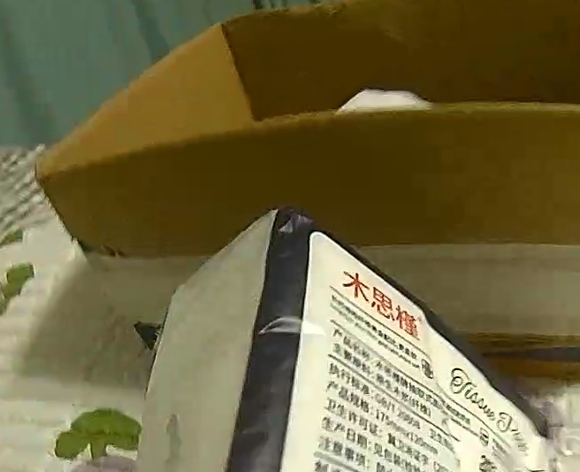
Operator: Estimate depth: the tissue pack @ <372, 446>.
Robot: About 3.4 in from the camera.
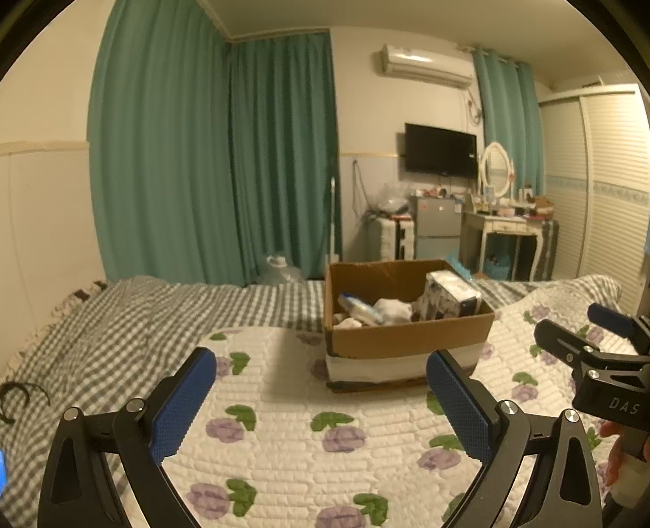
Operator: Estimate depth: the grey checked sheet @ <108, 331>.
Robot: About 13.1 in from the camera.
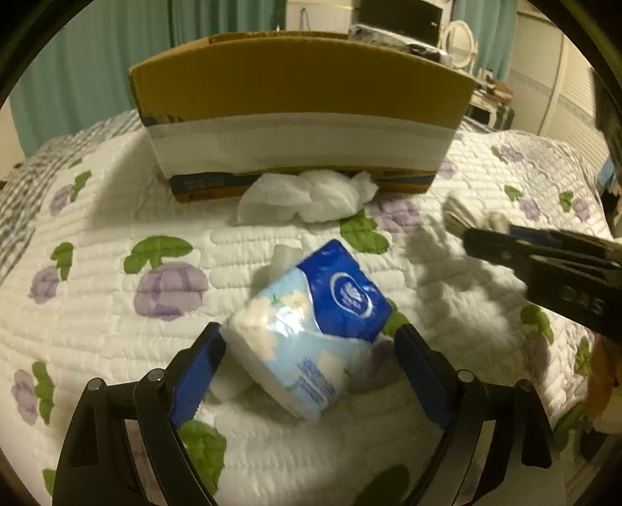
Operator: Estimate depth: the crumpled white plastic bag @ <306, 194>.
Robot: About 5.6 in from the camera.
